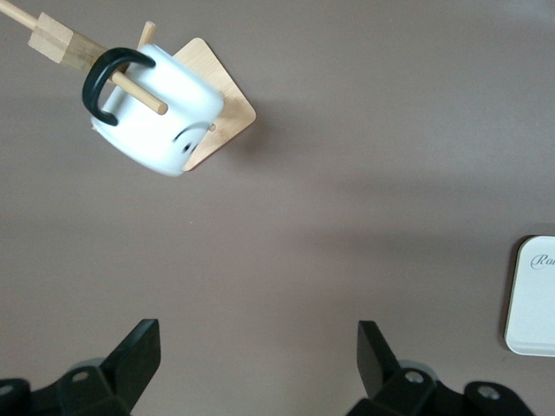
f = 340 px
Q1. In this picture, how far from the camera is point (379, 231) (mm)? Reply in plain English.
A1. Measured from the camera, point (379, 231) is 585 millimeters away.

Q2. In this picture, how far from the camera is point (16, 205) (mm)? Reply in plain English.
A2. Measured from the camera, point (16, 205) is 604 millimeters away.

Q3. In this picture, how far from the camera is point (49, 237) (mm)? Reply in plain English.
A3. Measured from the camera, point (49, 237) is 611 millimeters away.

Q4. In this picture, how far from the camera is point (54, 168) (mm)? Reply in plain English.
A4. Measured from the camera, point (54, 168) is 590 millimeters away.

